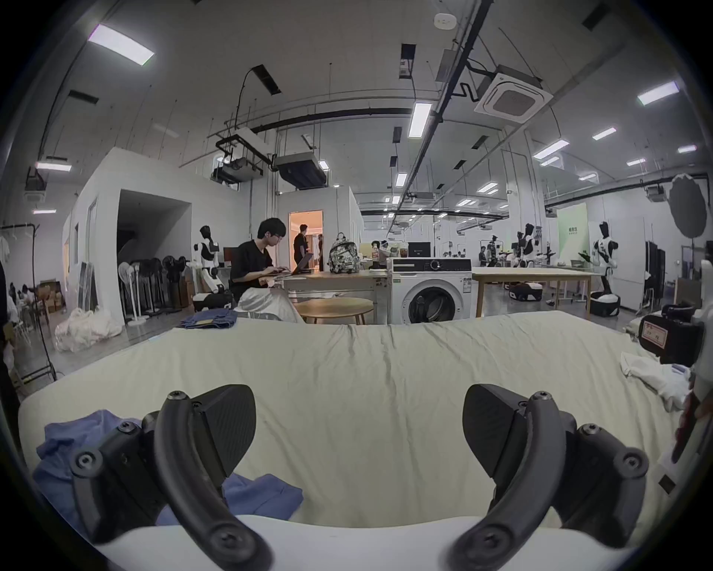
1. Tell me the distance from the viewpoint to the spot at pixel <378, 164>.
around 7.5 m
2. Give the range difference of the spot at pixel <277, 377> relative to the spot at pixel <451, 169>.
around -6.9 m
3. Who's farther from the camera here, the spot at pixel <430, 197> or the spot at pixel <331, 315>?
the spot at pixel <430, 197>
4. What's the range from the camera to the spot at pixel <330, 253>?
around 1.7 m
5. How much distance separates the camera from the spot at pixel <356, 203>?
around 7.7 m
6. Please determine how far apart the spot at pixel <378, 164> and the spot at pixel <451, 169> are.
around 3.1 m
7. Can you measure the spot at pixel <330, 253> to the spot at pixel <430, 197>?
around 7.4 m
